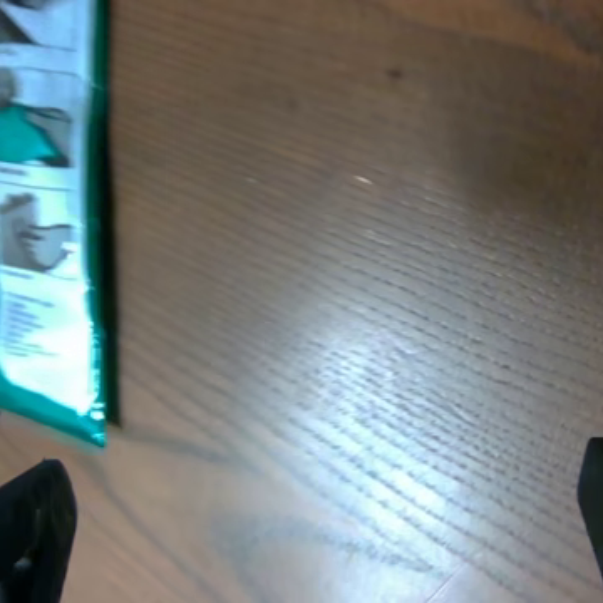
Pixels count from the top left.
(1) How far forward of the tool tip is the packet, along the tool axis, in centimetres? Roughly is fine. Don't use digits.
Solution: Seventeen centimetres.
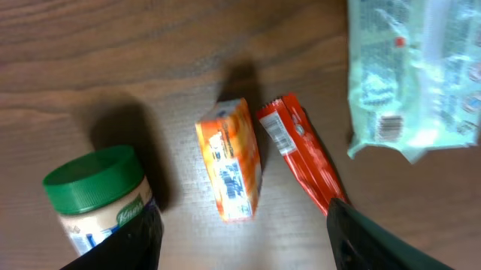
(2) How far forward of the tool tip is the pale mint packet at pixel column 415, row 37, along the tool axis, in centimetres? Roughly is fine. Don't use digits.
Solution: Eight centimetres.
